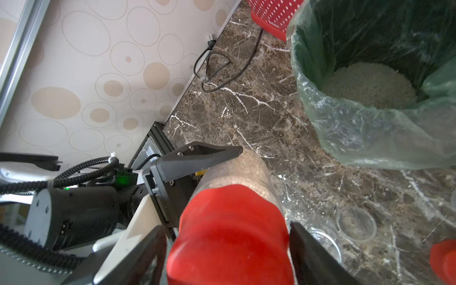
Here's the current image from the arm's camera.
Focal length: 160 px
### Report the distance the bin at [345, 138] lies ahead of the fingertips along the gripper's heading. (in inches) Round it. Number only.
4

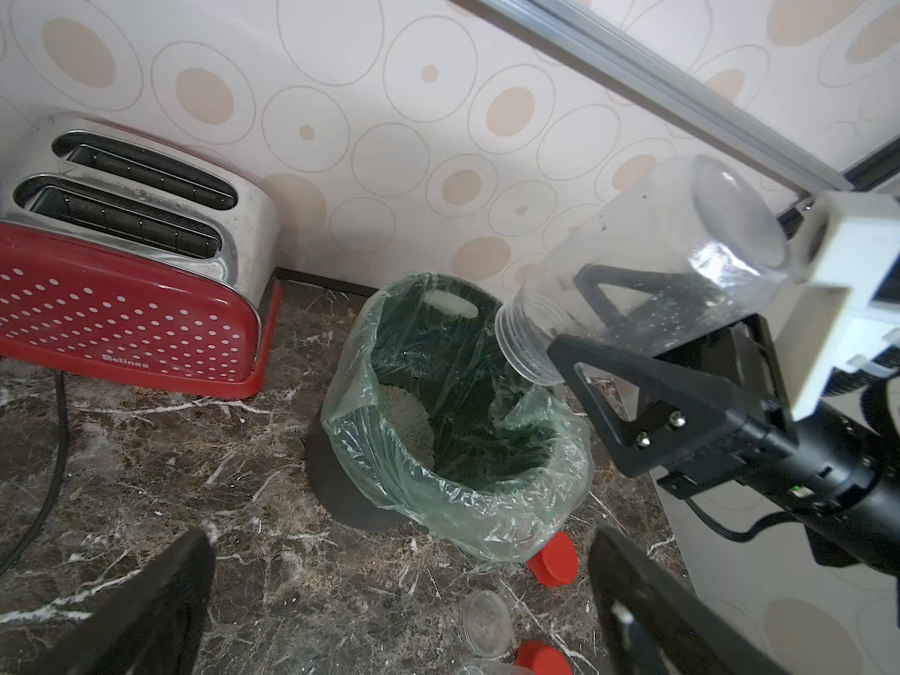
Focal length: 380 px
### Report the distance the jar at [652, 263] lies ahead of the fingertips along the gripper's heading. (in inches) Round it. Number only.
4

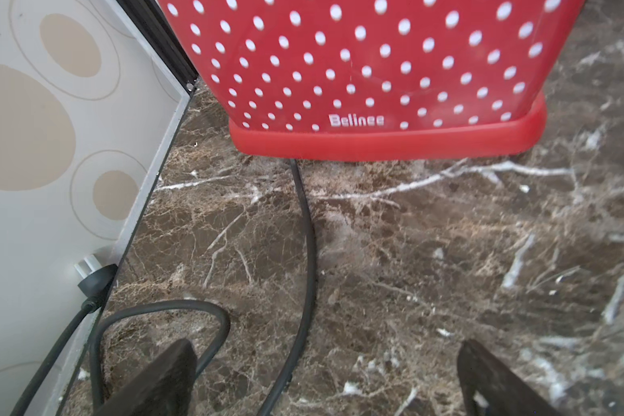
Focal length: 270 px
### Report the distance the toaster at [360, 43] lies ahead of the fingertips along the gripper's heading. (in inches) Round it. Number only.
5

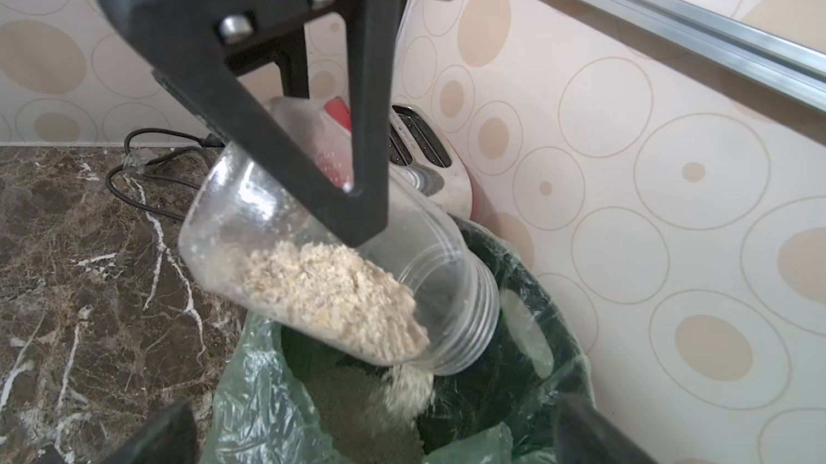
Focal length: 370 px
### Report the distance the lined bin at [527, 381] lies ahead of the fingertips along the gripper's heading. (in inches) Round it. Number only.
5

